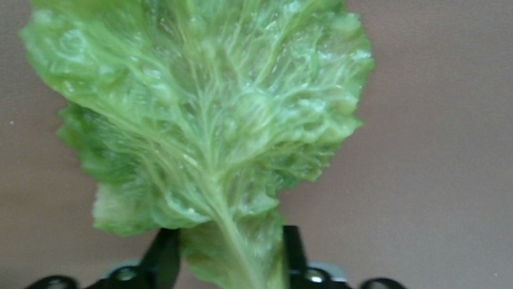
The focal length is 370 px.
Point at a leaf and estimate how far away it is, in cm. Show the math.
Pixel: (198, 92)
Opposite edges: (24, 45), (323, 170)
Size in the image = sqrt((323 - 24)^2 + (170 - 45)^2) = 324 px
Actual size ≈ 10.2 cm
Distance from the camera = focal length * actual size / size in the image = 370 * 10.2 / 324 = 11.6 cm
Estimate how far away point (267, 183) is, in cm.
13.0
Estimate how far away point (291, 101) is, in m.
0.121
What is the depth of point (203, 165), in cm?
11.9
